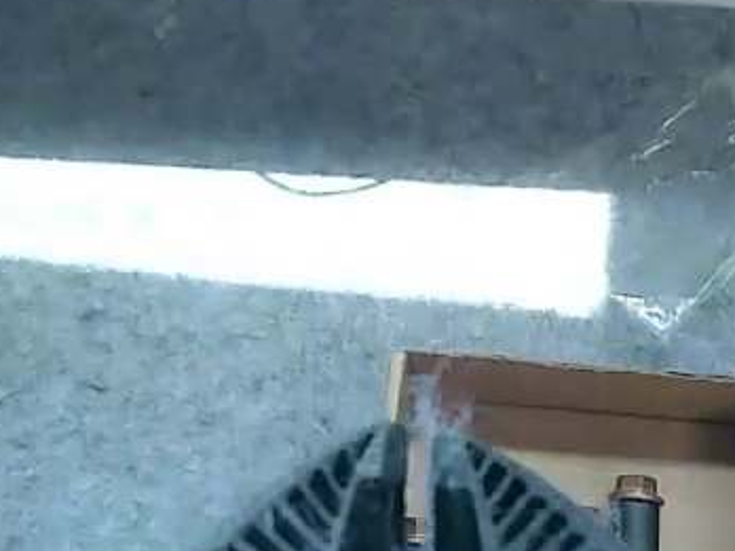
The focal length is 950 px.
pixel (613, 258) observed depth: 15.7 inches.
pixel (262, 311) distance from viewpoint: 15.6 inches.
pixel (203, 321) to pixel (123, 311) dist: 1.3 inches.
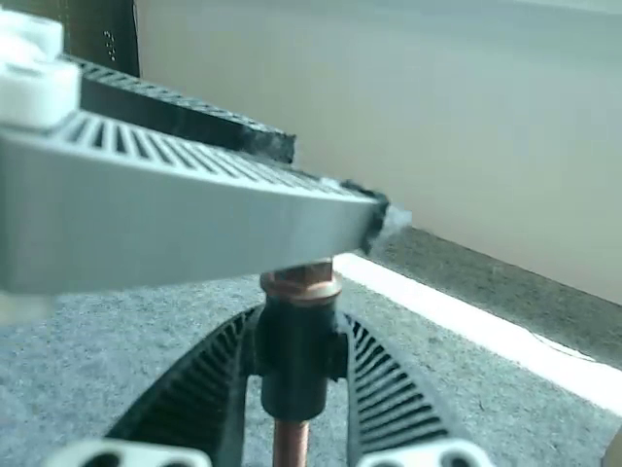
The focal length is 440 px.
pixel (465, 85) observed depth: 17.5 inches.
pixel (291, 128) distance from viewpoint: 23.2 inches.
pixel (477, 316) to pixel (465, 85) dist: 9.1 inches.
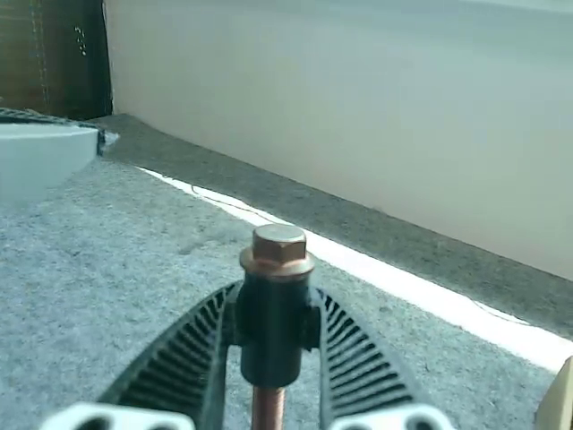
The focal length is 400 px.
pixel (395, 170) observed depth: 19.4 inches.
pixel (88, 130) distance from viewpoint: 6.9 inches.
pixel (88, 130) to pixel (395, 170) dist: 15.0 inches.
